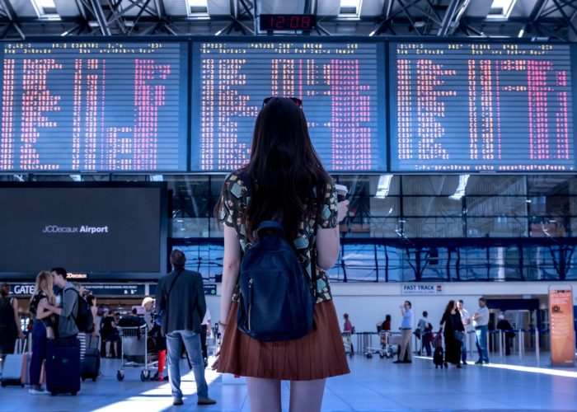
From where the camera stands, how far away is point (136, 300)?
92.1 feet

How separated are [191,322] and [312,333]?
5566mm

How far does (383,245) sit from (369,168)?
17.4m

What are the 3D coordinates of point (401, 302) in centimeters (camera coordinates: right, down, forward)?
(410, 353, 2831)

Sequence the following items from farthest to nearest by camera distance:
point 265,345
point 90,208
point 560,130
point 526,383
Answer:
point 90,208 > point 560,130 > point 526,383 > point 265,345

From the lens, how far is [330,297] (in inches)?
96.2

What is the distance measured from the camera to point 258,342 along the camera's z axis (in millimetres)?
2307

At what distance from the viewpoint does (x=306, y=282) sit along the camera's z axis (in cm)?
231

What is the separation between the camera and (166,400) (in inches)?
322

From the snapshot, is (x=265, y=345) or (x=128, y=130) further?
(x=128, y=130)

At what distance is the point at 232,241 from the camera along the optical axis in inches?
97.3

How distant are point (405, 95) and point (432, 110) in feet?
1.75

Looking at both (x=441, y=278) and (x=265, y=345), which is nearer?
(x=265, y=345)

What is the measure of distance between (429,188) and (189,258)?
9996 millimetres

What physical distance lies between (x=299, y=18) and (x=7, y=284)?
6654mm

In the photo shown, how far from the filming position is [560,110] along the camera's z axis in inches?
517

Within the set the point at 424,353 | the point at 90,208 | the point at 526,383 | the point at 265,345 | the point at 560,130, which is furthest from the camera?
the point at 424,353

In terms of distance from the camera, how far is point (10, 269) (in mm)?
15281

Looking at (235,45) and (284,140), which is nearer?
(284,140)

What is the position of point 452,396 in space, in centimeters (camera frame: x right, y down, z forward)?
(179, 209, 849)

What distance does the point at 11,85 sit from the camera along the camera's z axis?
13.2 metres

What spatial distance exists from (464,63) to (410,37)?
1051mm

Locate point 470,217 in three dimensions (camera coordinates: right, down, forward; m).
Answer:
(7.23, 0.48, 30.91)
